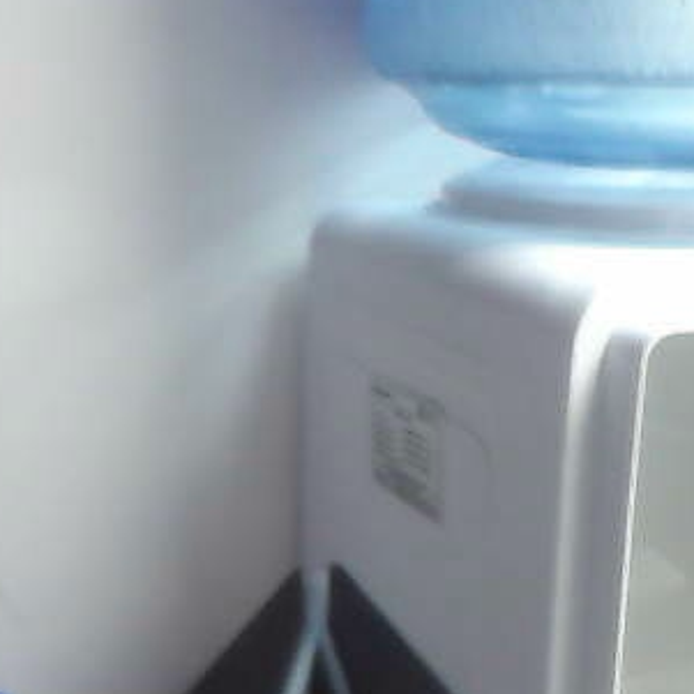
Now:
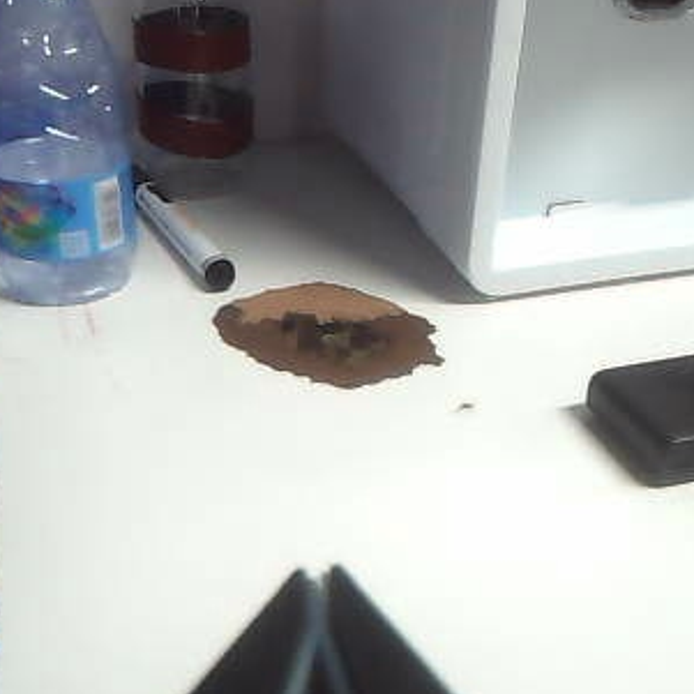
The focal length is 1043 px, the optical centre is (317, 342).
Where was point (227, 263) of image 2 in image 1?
out of view
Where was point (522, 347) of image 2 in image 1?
out of view
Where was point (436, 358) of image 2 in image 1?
out of view
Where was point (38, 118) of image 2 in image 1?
out of view
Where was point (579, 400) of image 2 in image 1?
out of view
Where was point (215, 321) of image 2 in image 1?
out of view
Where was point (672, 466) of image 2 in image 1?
out of view
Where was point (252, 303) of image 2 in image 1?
out of view
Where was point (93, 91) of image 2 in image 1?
out of view
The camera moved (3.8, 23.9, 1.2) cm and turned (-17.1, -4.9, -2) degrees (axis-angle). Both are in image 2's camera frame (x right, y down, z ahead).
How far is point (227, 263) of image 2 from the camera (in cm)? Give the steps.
Same point in image 1: out of view, so can't triangulate
Estimated depth ~ 50.3 cm
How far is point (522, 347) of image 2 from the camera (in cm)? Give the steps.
Same point in image 1: out of view, so can't triangulate
Estimated depth ~ 45.6 cm
